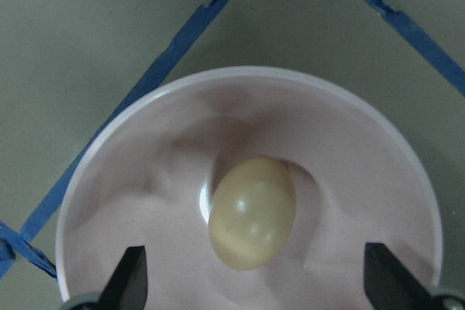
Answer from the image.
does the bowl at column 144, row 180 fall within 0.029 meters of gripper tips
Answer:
nope
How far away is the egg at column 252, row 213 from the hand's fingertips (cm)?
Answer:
around 1.8 centimeters
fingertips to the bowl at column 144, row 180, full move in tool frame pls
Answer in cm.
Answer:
5.2 centimeters left, 2.9 centimeters up, 1.8 centimeters forward
